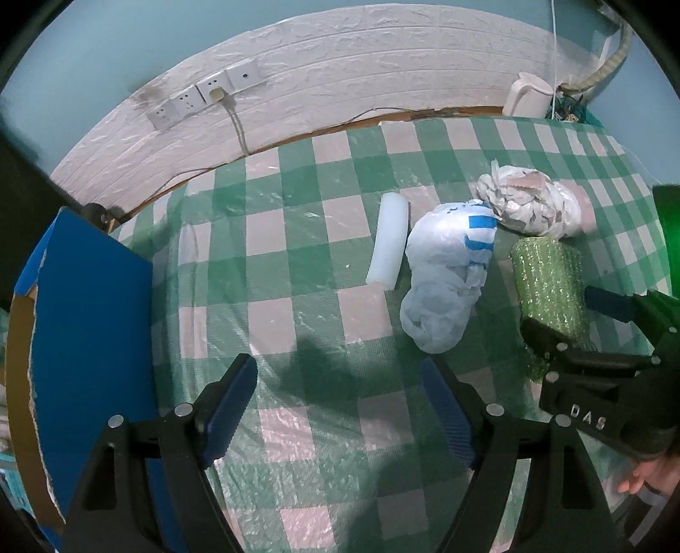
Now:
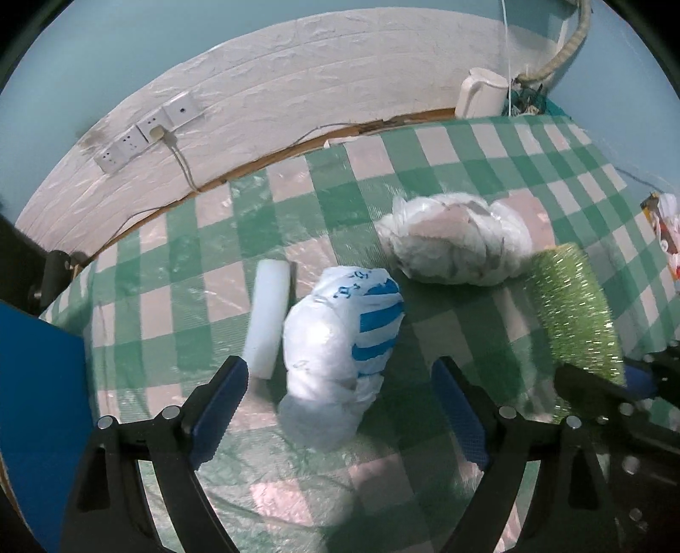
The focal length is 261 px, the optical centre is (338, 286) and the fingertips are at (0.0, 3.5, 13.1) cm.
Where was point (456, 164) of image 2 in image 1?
[523, 152]
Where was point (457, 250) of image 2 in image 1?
[537, 201]
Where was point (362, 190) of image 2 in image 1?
[458, 157]
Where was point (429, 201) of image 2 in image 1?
[514, 169]
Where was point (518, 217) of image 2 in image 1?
[571, 193]
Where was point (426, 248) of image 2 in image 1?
[517, 196]
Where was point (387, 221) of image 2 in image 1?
[485, 179]
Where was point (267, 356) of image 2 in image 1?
[394, 269]
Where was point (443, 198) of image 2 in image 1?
[523, 169]
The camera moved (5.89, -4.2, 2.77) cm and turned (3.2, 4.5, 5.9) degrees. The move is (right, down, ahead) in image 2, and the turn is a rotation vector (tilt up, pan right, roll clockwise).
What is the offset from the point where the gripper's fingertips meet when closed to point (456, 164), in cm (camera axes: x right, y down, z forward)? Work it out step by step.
Match in image 1: (523, 152)
Lens distortion: too large to triangulate
Estimated depth ≈ 17.5 cm
Right of the camera ≈ 9.3 cm
Down from the camera ≈ -9.6 cm
From the fingertips = (right, down, depth) - fingertips = (9.3, -9.6, 17.5) - (0.0, 3.5, 13.1) = (9.3, -13.1, 4.4) cm
Between the fingers? no
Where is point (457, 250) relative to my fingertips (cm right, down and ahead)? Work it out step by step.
Match in image 1: (537, 201)
Lens distortion: too large to triangulate
Estimated depth ≈ 11.7 cm
Right of the camera ≈ 5.8 cm
Down from the camera ≈ -1.8 cm
From the fingertips = (right, down, depth) - fingertips = (5.8, -1.8, 11.7) - (0.0, 3.5, 13.1) = (5.8, -5.3, -1.4) cm
Between the fingers? no
